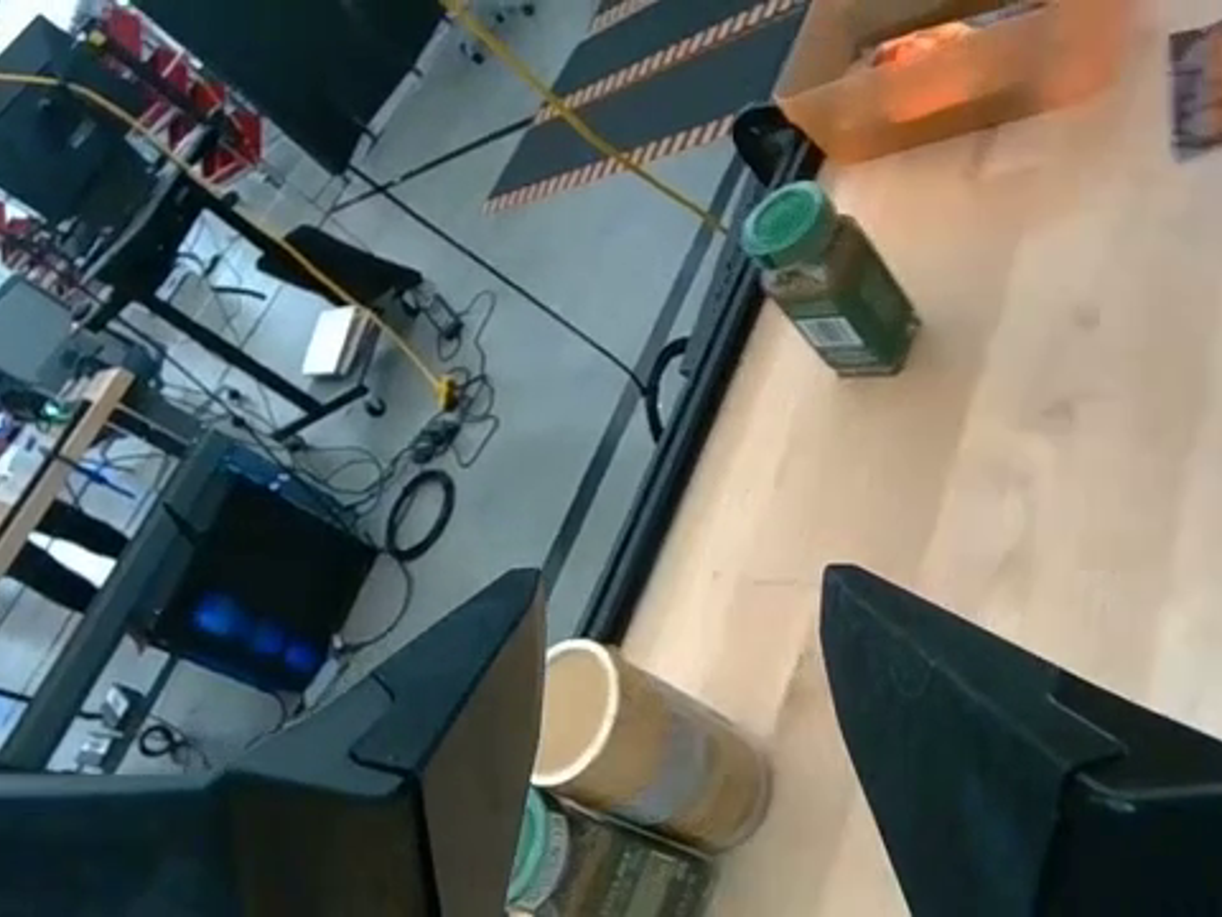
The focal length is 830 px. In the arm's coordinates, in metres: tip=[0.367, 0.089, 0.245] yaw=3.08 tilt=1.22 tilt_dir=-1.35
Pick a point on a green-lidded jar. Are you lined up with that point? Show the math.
Green-lidded jar: at (831, 284)
Where the gripper would land, going straight down: below the image
Offset right in the image ≈ 0.002 m
Offset up in the image ≈ 0.279 m
Image right, in the arm's axes = (cos(yaw), sin(yaw)) = (cos(3.08), sin(3.08)) = (-0.998, 0.062)
Image up, in the arm's axes = (-sin(yaw), cos(yaw)) = (-0.062, -0.998)
Move = offset right × image right + offset up × image up = 0.002 × (-0.998, 0.062) + 0.279 × (-0.062, -0.998) = (-0.019, -0.278) m
Target = tip + move = (0.367, 0.089) + (-0.019, -0.278) = (0.348, -0.189) m
Distance to move = √((-0.019)² + (-0.278)²) = 0.279 m
Lined up (within 0.02 m)? 0.279 ≥ 0.02, so no
